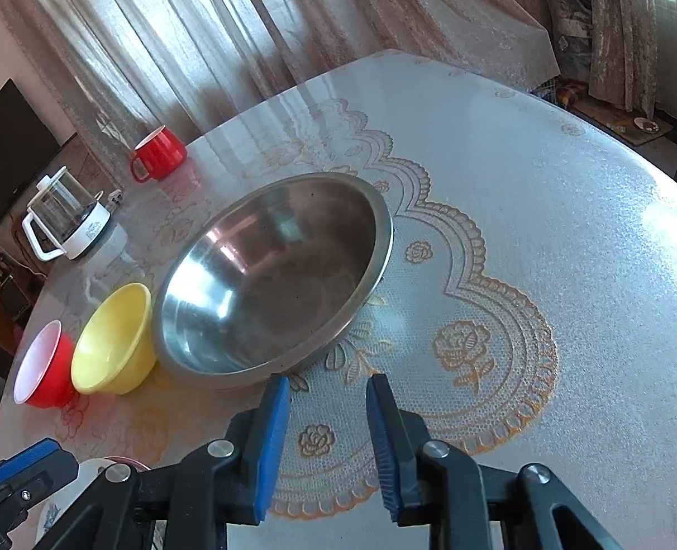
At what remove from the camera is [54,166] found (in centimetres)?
147.6

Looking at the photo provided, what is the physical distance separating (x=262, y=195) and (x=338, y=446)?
0.630 feet

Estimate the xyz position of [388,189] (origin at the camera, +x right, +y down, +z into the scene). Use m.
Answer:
(0.045, -0.077, 0.301)

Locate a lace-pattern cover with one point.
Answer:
(475,349)

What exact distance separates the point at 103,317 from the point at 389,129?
37.9cm

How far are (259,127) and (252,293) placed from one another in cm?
41.1

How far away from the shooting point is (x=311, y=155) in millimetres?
404

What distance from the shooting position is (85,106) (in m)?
1.295

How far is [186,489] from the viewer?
0.058 metres

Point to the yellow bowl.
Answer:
(111, 344)

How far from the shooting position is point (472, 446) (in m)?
0.144

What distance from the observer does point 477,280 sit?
0.205 metres

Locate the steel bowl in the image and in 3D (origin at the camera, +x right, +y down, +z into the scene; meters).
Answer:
(273,276), at (-0.050, 0.001, 0.265)

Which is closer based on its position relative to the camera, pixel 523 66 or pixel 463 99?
pixel 463 99

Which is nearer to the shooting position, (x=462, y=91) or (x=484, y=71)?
(x=462, y=91)

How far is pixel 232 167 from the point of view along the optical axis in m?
0.480

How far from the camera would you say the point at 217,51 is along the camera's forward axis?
1.359 m

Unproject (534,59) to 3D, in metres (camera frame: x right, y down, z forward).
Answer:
(1.037, -1.147, 1.328)

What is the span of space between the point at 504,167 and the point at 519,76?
1674mm

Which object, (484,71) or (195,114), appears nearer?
(484,71)
